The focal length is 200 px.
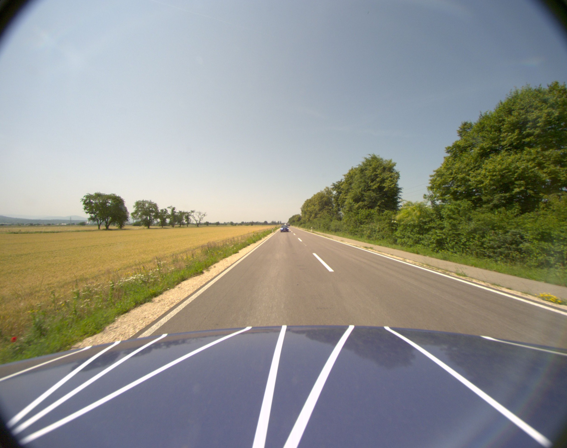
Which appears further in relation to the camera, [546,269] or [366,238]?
[366,238]

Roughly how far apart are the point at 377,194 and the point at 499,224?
21.4 m

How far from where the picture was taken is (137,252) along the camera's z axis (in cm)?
1621

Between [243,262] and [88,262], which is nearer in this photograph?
[243,262]

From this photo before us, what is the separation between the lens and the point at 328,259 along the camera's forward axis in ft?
31.0

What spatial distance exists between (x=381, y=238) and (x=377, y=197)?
10.7m

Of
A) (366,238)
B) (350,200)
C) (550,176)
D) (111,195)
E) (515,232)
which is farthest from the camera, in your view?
(111,195)

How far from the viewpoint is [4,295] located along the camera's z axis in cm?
703

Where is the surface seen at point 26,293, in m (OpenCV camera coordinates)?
(-9.13, 2.38, 7.04)

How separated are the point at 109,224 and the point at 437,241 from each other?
101881 millimetres

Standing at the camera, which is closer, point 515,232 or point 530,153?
point 515,232

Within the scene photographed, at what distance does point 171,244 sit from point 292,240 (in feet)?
43.7

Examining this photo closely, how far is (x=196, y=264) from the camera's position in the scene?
7972 millimetres

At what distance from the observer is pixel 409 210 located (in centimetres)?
1459

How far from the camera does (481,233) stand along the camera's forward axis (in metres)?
9.74

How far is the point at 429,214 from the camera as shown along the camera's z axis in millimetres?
13442

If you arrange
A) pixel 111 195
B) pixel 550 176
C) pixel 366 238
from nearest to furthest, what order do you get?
pixel 550 176 < pixel 366 238 < pixel 111 195

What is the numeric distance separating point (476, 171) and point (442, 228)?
499cm

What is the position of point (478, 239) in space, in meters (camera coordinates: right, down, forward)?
(9.25, 0.62, 9.47)

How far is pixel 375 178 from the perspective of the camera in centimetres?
2930

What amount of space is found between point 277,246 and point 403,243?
969 centimetres

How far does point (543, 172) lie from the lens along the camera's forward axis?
34.5 ft

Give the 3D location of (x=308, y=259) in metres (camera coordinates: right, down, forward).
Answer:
(1.12, 1.56, 9.42)
